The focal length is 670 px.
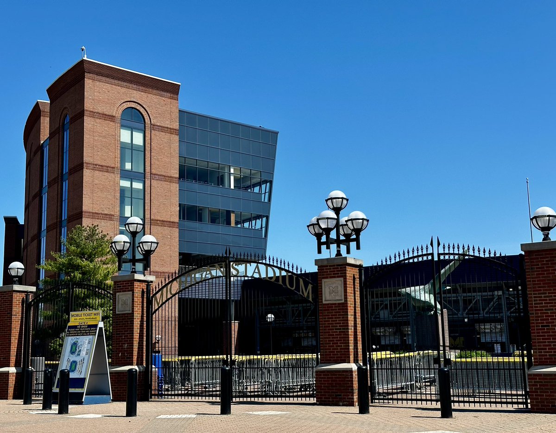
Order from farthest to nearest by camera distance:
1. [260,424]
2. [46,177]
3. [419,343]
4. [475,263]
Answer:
[46,177] > [419,343] > [475,263] > [260,424]

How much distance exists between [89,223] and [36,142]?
13.5 meters

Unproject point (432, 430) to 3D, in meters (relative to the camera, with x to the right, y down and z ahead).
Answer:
(2.40, 3.33, 10.43)

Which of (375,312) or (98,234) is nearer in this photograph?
(375,312)

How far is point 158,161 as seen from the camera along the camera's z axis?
45.9 meters

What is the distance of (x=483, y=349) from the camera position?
23609 millimetres

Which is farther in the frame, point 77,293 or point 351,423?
point 77,293

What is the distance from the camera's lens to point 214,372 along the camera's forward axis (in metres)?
22.3

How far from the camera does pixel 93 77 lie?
143 ft

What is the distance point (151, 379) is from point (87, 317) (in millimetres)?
2363

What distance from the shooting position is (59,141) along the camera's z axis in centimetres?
4566

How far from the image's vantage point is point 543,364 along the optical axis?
12.8 metres

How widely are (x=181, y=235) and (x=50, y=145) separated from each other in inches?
437

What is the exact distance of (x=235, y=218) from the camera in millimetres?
51375

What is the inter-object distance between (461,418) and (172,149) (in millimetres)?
37474

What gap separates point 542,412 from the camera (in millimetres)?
12641

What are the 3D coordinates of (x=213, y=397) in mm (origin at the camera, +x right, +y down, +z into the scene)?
(-1808, 5105, 18906)

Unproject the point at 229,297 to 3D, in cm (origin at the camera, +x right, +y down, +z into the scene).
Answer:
(-117, 194, 1616)

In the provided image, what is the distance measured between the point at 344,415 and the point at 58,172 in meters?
36.9

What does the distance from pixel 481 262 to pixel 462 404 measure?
353cm

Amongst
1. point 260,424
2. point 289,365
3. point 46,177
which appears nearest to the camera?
point 260,424

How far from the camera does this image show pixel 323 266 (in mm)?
15234

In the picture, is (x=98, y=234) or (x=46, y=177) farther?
(x=46, y=177)
